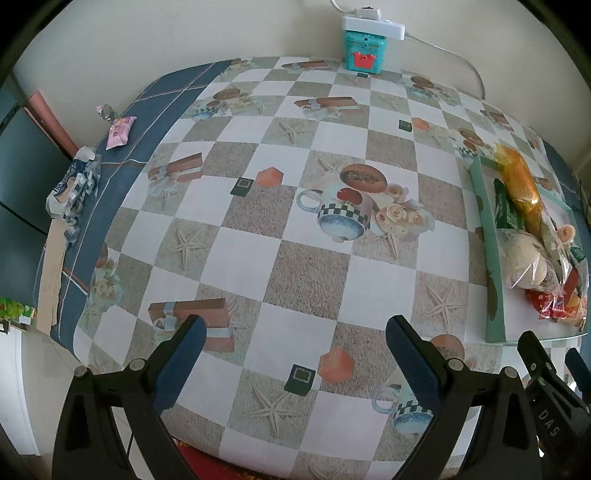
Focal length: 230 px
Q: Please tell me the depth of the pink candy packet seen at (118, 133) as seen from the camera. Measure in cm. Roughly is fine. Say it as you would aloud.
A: twenty-nine centimetres
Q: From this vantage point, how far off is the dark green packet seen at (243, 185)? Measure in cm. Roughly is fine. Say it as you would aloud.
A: twenty-four centimetres
